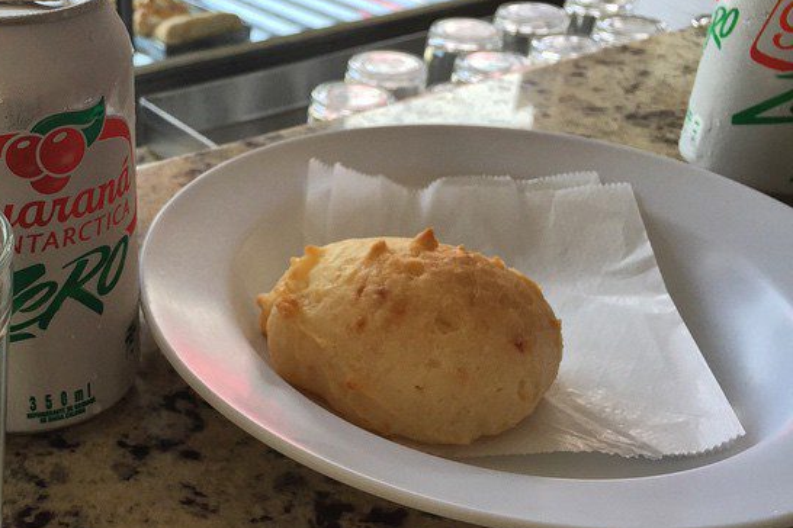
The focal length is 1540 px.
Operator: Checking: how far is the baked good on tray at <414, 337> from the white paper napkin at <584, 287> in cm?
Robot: 8.6cm
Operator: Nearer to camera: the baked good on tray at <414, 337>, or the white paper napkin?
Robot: The baked good on tray
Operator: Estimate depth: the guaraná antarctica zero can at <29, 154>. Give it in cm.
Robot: 37.6cm
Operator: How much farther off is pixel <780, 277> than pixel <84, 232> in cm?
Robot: 6.9cm
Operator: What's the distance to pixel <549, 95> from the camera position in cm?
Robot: 61.4cm
